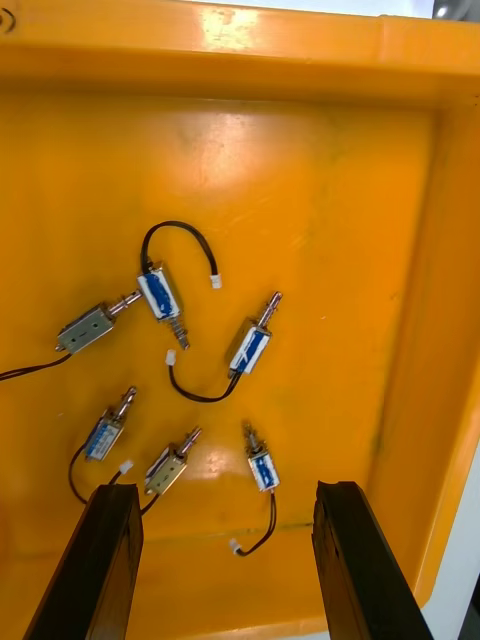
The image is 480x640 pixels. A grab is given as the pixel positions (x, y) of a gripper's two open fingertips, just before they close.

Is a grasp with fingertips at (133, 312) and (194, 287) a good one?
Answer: Yes

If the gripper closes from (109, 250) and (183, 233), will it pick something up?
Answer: No

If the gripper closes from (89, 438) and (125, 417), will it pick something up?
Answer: No

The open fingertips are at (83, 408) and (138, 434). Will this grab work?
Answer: Yes

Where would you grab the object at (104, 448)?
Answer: [[87, 405], [138, 432]]

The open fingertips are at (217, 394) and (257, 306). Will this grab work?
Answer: No

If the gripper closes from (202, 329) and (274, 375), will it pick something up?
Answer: Yes

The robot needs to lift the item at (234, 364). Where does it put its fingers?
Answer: [[215, 333], [259, 371]]

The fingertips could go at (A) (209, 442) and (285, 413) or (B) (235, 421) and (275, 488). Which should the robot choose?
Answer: B

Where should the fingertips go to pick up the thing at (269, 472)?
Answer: [[233, 463], [283, 444]]

